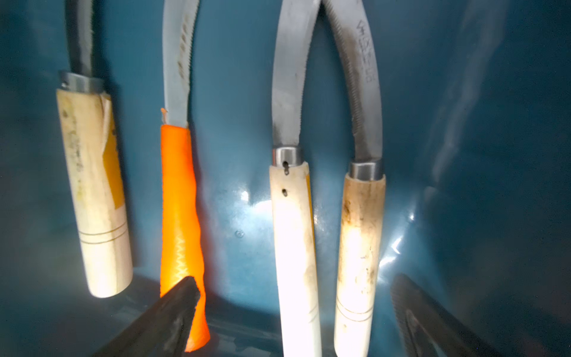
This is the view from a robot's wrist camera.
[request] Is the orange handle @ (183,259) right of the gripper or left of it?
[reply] left
